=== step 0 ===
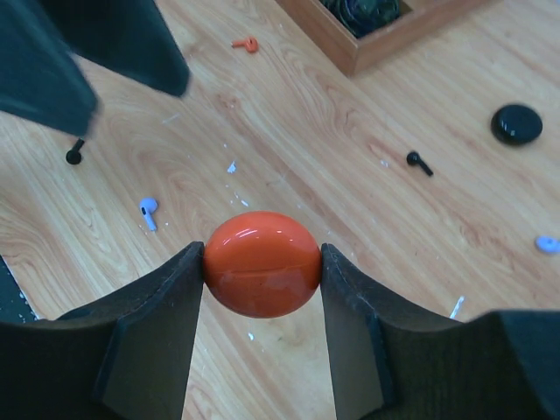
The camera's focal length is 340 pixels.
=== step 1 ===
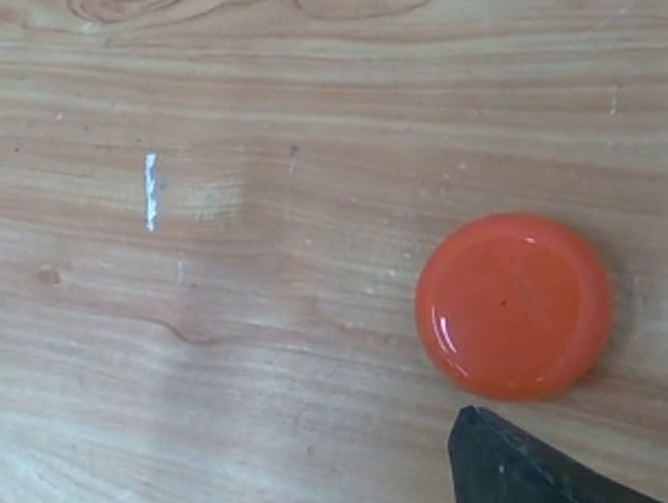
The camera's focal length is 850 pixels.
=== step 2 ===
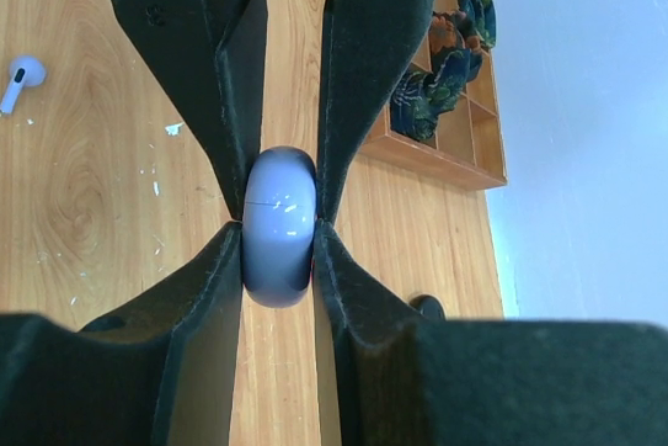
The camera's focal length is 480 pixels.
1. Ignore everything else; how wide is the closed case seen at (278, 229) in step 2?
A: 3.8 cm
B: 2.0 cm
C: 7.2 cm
B
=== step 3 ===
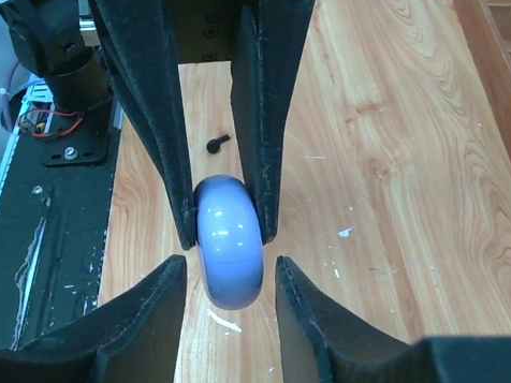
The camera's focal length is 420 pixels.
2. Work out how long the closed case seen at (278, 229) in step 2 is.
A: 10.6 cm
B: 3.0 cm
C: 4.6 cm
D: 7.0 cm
C
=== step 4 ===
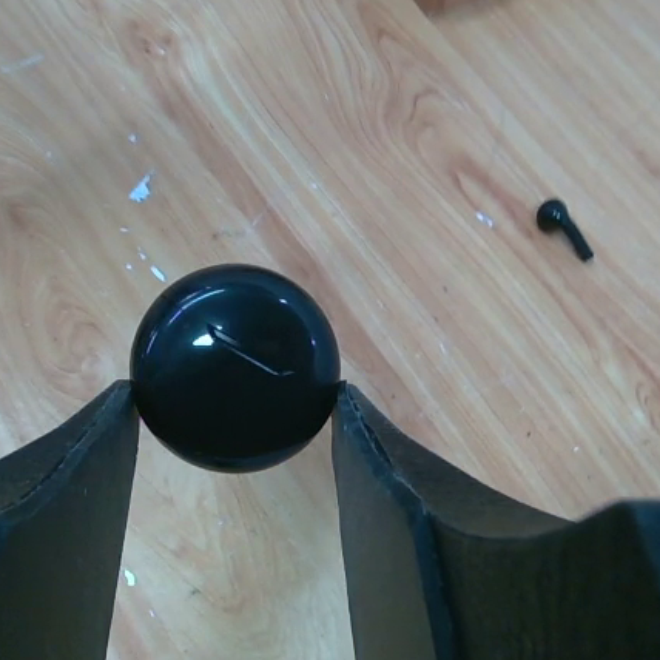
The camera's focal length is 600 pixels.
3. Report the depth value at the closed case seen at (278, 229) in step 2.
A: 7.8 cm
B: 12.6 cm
B
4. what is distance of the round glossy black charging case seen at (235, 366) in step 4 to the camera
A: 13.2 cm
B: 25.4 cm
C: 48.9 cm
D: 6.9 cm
A
